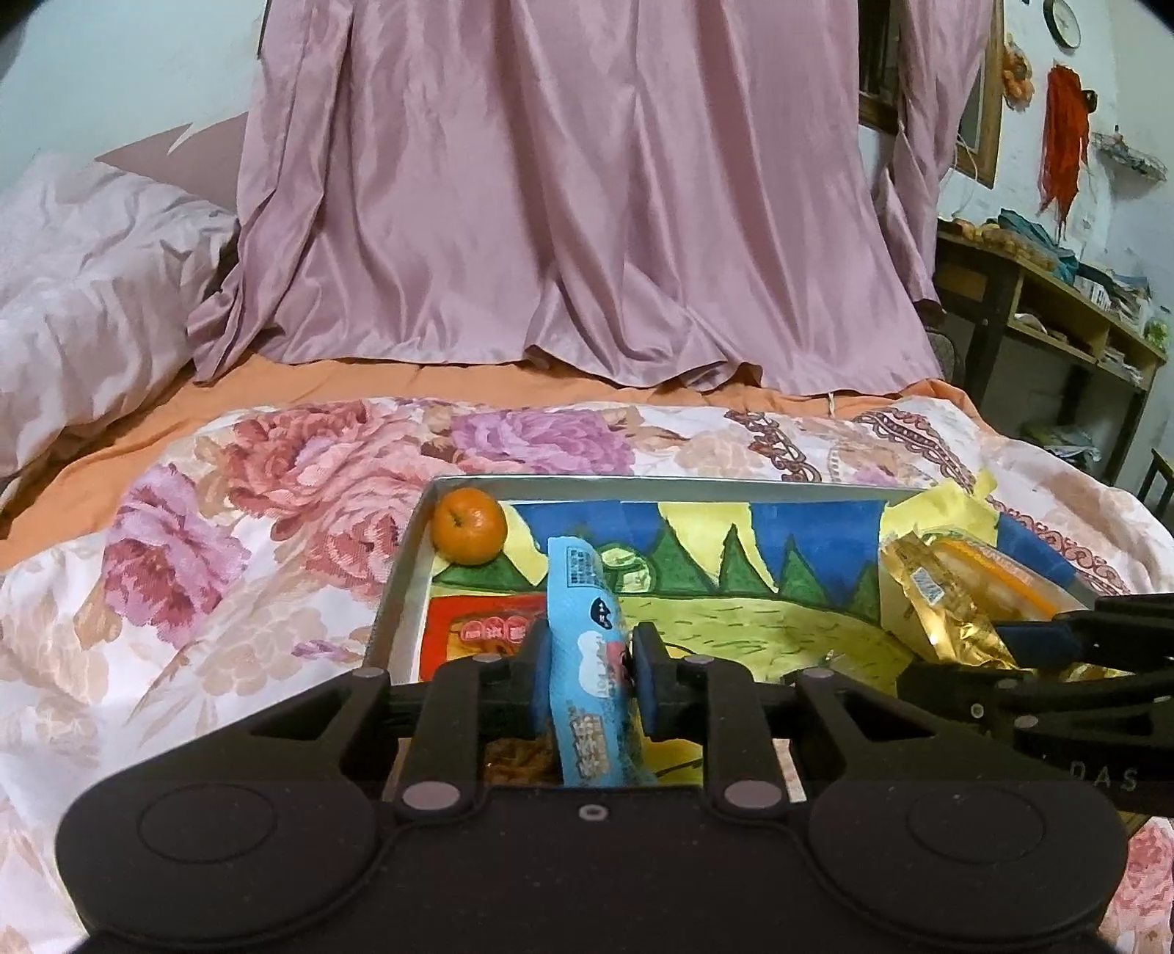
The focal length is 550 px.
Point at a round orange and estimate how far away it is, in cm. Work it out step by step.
Pixel: (468, 527)
Edge pixels: (468, 486), (468, 566)
Size in the image = 566 − 486 = 80 px
Physical size ≈ 3.9 cm
Distance from the camera = focal length × physical size ÷ size in the image = 550 × 3.9 ÷ 80 = 26.8 cm
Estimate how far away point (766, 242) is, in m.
0.73
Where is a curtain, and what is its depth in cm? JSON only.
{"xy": [588, 191], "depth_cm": 61.0}
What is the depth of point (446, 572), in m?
0.25
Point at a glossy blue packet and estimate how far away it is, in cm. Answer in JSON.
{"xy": [588, 665], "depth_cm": 13.1}
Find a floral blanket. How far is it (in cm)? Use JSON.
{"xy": [221, 529], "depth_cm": 27.2}
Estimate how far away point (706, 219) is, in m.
0.72
